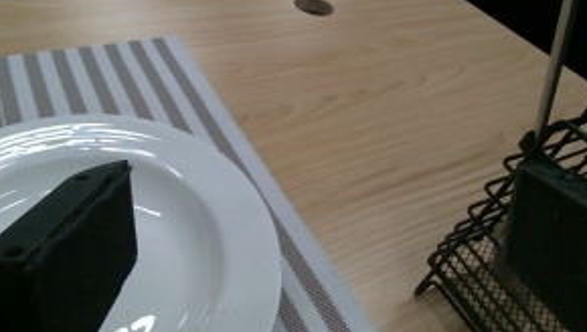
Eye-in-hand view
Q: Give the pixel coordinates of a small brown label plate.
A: Not visible
Q: Locate the plate and estimate the distance from the camera (centimeters).
A: (187, 250), 25.6 centimeters
